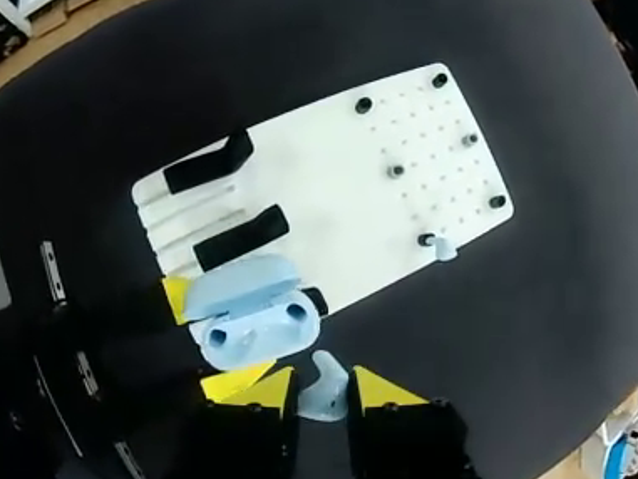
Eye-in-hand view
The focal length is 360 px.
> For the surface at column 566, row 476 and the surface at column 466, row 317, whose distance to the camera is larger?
the surface at column 566, row 476
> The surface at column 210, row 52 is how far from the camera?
~26.8 centimeters
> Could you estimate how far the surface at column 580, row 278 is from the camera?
~31.1 centimeters
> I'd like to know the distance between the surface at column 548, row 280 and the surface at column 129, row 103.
~42.9 centimeters
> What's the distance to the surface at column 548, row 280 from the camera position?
~30.4 centimeters
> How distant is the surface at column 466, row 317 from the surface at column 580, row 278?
~16.0 centimeters
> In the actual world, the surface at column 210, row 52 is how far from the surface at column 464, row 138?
~23.6 centimeters
